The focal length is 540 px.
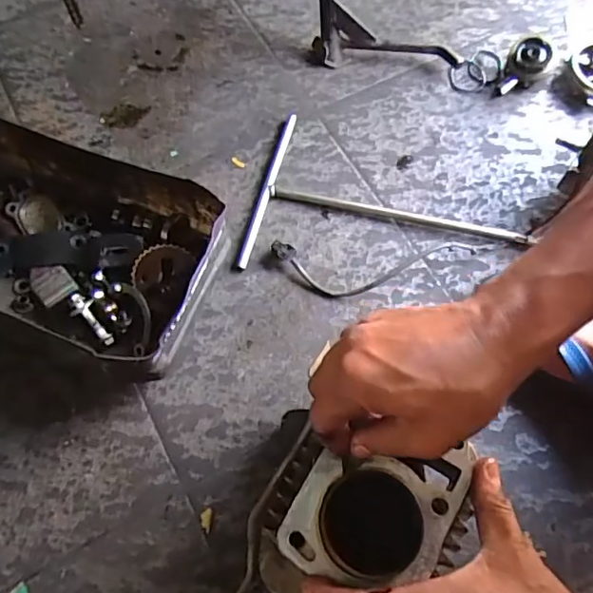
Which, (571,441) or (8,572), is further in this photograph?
(571,441)

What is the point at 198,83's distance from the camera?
62.4 cm

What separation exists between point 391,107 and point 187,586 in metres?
0.52

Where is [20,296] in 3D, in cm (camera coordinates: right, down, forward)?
(-25.7, 0.0, 49.9)

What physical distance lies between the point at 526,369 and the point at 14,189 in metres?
0.51

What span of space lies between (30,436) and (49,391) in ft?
0.13

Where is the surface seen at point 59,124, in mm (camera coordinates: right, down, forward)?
(-262, -191, 593)

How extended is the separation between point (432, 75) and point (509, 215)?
0.20 meters

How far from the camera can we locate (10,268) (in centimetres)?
50.9

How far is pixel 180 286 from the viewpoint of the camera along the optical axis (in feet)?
1.61

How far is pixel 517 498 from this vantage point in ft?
1.47

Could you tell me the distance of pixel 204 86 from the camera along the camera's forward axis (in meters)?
0.62

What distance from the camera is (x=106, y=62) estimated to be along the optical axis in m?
0.64

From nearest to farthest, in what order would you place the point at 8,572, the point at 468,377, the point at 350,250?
the point at 468,377, the point at 8,572, the point at 350,250

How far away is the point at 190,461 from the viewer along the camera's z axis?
45.6 centimetres

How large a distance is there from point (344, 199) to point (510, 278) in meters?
0.30

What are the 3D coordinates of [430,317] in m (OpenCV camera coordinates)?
(0.074, 0.012, 0.297)

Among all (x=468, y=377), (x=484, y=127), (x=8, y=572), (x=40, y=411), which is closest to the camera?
(x=468, y=377)

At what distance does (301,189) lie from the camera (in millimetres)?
568

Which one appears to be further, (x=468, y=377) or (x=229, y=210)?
(x=229, y=210)

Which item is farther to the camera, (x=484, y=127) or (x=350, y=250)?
(x=484, y=127)

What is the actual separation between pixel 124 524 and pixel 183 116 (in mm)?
423

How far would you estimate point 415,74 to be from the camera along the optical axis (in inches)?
24.79
